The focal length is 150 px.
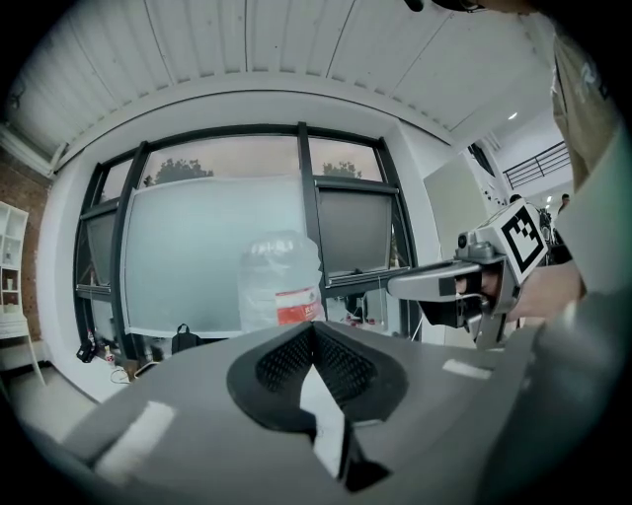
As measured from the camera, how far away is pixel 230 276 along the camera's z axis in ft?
3.123

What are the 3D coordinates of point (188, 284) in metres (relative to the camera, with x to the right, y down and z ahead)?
(-0.897, 0.253, 0.877)

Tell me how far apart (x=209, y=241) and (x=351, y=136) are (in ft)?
5.586

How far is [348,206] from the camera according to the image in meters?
1.224

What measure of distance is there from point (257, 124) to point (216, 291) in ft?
5.019

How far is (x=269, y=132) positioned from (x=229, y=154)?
43.2 cm

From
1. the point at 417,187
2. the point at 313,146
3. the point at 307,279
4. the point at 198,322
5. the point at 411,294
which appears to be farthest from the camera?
the point at 313,146

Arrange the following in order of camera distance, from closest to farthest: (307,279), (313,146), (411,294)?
(411,294)
(307,279)
(313,146)

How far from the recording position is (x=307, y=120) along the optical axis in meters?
1.182

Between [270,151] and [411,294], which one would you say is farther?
[270,151]

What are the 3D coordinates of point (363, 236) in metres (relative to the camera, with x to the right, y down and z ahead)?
(0.446, -0.117, 1.246)

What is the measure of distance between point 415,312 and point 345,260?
859 millimetres

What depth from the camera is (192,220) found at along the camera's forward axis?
3.085ft

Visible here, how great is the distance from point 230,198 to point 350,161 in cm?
118.7

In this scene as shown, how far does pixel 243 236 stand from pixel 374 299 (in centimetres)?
132.8

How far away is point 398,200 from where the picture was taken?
1.294 metres

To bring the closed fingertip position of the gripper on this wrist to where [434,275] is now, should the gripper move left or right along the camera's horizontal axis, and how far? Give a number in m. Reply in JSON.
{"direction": "right", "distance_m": 0.116}

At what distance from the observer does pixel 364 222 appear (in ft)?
4.124

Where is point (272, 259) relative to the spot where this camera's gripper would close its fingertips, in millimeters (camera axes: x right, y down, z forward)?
(-113, -27, 268)

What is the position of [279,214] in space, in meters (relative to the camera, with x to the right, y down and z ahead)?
(-0.243, -0.264, 1.082)

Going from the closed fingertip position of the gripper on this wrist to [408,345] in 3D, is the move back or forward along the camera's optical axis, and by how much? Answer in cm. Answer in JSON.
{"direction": "back", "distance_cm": 5.4}

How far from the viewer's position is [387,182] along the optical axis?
4.239 feet

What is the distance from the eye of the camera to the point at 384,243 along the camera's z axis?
4.267 ft

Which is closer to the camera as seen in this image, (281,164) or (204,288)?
(204,288)

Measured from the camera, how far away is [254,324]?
1.218 ft

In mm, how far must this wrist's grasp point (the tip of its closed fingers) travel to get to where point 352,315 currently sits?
1412

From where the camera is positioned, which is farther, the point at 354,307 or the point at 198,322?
the point at 354,307
